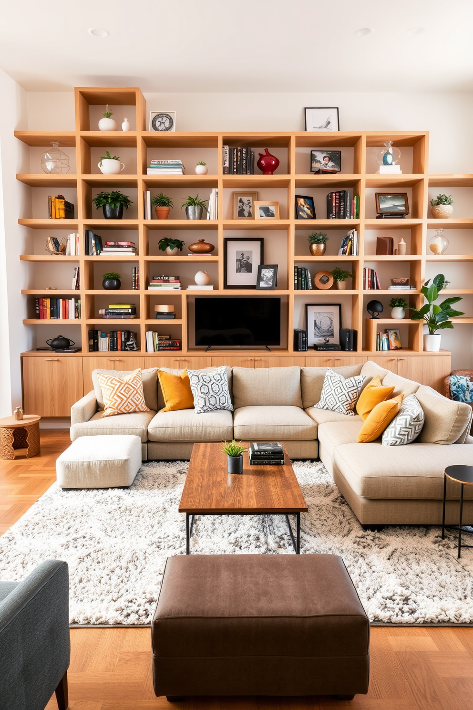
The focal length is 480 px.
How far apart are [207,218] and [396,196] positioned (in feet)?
6.65

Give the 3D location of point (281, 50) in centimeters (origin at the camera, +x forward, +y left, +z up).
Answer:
(407, -38, 258)

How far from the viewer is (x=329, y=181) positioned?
4.94m

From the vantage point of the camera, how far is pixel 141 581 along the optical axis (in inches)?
88.5

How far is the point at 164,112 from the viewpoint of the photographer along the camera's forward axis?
4852 mm

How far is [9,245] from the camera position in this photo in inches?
184

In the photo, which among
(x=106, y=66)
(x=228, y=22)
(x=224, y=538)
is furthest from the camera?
(x=106, y=66)

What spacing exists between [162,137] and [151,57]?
0.73 meters

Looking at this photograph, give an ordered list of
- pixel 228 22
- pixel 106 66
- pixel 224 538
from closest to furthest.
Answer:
pixel 224 538 < pixel 228 22 < pixel 106 66

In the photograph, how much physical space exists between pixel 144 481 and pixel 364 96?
445cm

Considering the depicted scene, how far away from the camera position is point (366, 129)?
5.09 m

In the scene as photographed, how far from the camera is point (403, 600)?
6.95 feet

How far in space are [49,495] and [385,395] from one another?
8.12ft

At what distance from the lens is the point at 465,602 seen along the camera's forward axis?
83.4 inches

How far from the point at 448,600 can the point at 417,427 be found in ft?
3.67

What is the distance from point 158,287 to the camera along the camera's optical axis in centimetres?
502

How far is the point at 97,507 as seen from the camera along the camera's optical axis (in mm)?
3068

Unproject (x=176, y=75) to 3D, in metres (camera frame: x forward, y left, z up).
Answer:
(4.58, 0.57, 2.67)

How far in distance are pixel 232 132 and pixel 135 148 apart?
1.11 metres

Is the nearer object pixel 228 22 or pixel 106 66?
pixel 228 22

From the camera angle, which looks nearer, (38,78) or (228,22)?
(228,22)

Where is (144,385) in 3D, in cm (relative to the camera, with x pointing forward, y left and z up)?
(427, 82, -27)

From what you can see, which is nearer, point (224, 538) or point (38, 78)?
point (224, 538)
